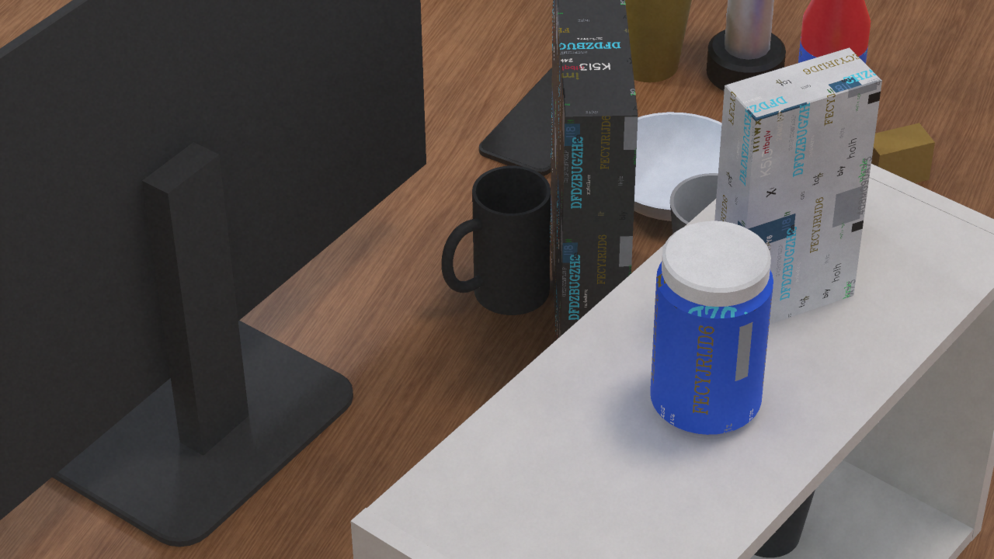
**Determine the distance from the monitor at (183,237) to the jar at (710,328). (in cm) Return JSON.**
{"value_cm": 48}

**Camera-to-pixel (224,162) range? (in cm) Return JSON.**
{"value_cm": 171}

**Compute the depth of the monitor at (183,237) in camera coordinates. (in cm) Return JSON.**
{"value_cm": 166}

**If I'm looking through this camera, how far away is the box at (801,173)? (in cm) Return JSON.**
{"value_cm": 141}

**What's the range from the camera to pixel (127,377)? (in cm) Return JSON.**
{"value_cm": 172}

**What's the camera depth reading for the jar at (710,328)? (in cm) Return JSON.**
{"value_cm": 135}

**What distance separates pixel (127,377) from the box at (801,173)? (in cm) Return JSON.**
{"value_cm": 58}

